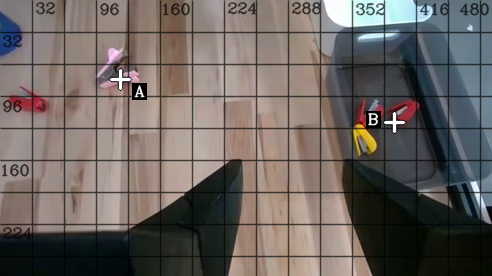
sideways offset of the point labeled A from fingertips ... 211 millimeters left
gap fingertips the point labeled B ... 308 millimeters
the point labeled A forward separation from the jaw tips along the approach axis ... 266 millimeters
